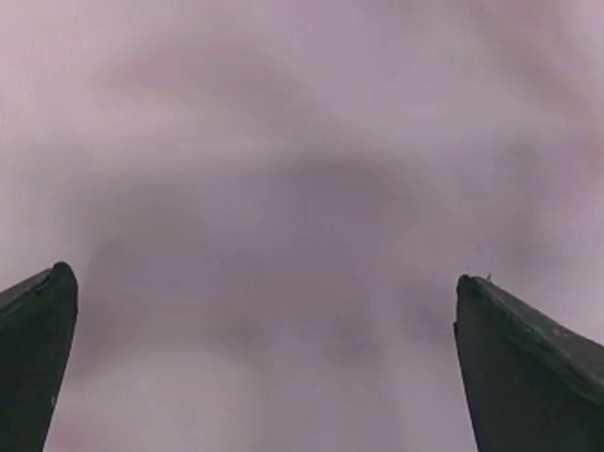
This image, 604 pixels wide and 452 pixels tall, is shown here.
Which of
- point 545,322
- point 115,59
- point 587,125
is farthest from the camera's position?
point 587,125

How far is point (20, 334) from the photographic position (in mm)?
121

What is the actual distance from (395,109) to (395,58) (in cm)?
1.2

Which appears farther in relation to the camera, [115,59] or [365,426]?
[365,426]

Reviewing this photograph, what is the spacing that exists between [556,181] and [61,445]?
5.52 inches

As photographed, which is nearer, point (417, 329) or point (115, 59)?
point (115, 59)

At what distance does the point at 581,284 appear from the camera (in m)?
0.186

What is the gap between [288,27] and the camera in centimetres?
16.0

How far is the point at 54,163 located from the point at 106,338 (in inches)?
1.72

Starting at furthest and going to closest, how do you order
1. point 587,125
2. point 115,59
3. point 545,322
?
1. point 587,125
2. point 115,59
3. point 545,322

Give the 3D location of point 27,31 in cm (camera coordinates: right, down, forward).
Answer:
(-6.0, -4.3, 15.1)

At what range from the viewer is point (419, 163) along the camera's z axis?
0.564 feet

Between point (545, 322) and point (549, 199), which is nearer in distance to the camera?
point (545, 322)

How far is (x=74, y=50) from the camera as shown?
154mm

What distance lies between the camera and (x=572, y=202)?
18.1cm

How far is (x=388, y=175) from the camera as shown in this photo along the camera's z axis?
171mm

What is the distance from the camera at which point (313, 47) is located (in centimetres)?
16.2

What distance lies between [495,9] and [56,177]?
0.364ft

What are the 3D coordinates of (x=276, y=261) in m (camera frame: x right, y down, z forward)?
(-0.006, 0.009, 0.171)

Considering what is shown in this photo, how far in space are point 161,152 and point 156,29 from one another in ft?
0.091

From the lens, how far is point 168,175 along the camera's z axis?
163 millimetres

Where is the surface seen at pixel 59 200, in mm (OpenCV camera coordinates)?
(-56, -6, 160)

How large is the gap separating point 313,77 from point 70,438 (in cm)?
10.6
